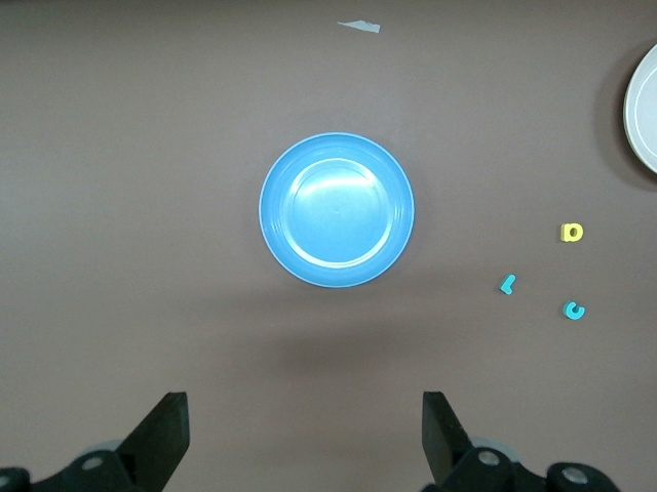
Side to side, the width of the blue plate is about 19.8 cm.
